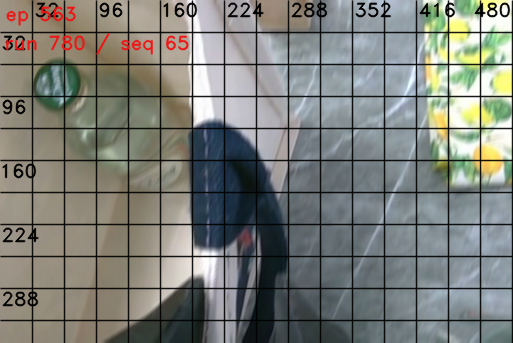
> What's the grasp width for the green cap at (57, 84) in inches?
1.0 inches
